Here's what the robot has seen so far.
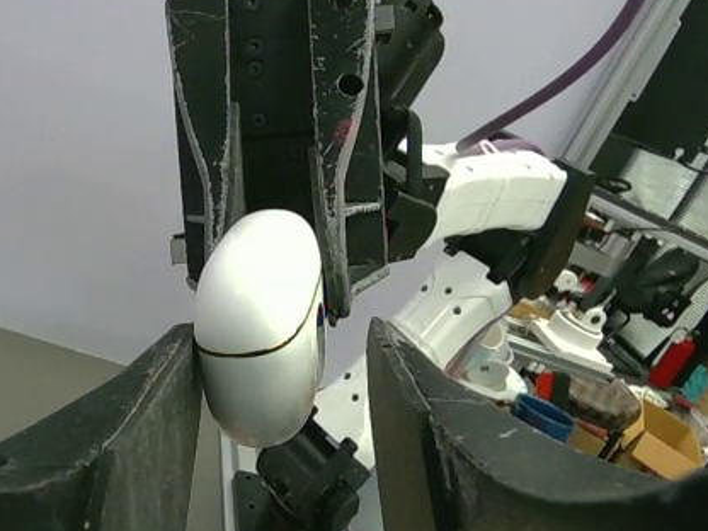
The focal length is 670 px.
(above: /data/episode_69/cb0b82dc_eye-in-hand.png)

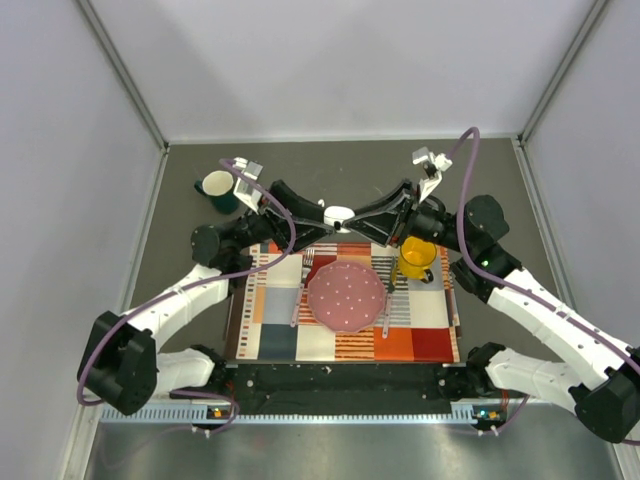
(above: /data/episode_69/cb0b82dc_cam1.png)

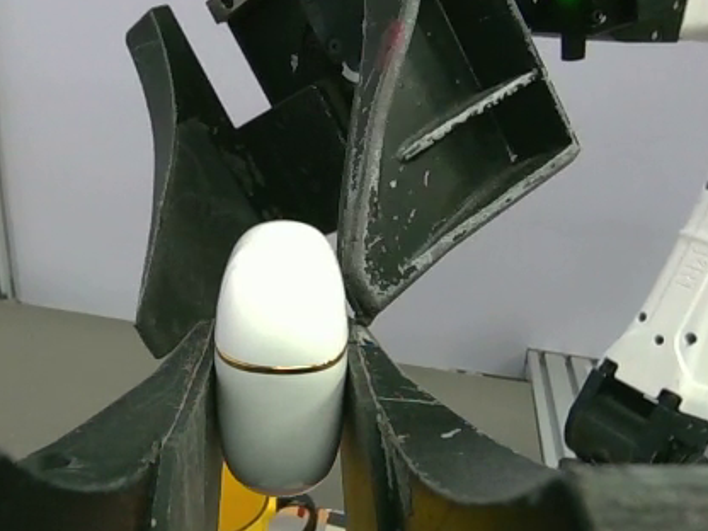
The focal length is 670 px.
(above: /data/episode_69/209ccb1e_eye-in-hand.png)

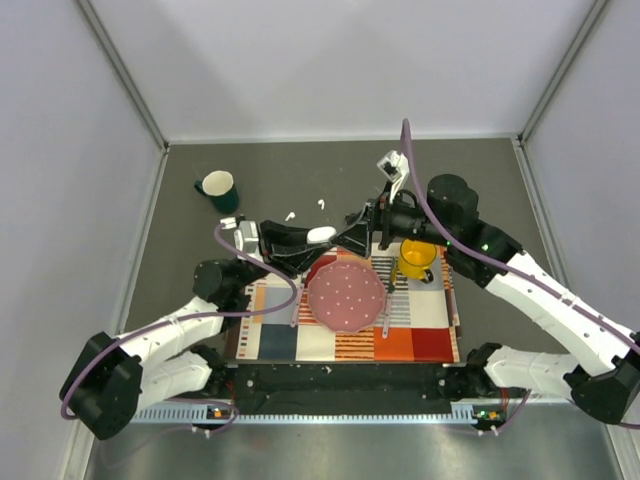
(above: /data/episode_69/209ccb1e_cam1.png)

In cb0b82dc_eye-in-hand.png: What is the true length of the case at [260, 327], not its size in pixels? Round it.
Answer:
5 centimetres
